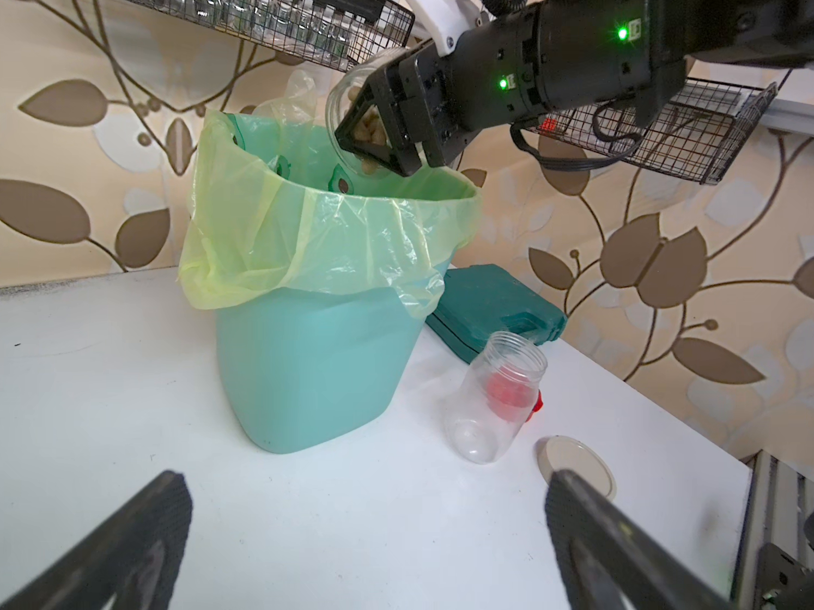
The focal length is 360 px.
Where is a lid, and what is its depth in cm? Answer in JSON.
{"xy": [560, 452], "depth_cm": 43.2}
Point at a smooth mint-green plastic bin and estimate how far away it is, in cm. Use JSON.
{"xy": [313, 352], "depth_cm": 29.2}
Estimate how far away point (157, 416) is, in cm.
36.4
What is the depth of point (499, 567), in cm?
32.4
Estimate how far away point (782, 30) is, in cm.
15.7
